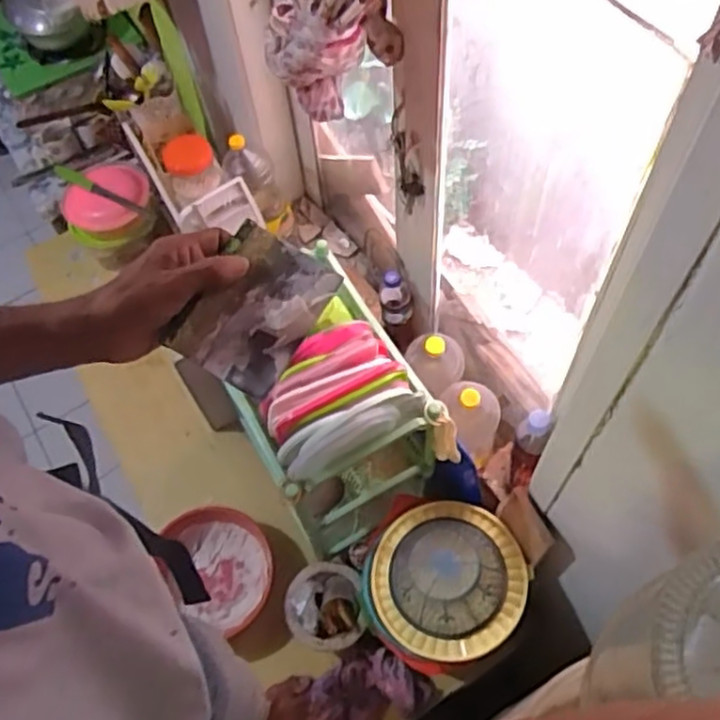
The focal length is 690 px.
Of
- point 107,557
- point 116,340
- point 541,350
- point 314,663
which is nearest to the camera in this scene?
point 107,557

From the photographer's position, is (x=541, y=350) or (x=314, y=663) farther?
(x=541, y=350)

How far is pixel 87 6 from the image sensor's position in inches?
52.10

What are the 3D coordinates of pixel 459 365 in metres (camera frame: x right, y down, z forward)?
(0.184, 0.010, 1.292)

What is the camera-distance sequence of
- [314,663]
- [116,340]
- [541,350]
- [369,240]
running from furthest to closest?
[541,350], [369,240], [314,663], [116,340]

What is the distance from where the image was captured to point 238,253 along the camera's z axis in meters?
0.54

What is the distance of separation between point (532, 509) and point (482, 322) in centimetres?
36.8

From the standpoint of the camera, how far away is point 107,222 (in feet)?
5.71

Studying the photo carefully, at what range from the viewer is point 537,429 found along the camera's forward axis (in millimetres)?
1093

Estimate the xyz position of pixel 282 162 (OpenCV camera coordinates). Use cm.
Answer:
(-17.4, -44.5, 156.1)

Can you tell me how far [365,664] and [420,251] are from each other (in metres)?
0.79

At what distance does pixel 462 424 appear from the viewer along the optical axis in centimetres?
120.6

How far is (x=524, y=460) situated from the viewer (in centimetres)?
112.8

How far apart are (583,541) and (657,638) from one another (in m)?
0.50

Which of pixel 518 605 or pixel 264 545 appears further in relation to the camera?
pixel 264 545

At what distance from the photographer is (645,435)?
0.71m

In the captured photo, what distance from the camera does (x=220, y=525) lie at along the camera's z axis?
1.51 m

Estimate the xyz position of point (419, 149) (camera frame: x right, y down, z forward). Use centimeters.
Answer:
(9.0, -31.6, 104.6)

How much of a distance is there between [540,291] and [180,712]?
2.00 meters

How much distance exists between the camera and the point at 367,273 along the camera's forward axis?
5.337 feet

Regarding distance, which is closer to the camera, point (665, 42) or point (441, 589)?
point (665, 42)

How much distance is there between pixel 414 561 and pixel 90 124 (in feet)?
4.97

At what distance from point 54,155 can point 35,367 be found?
5.737 feet
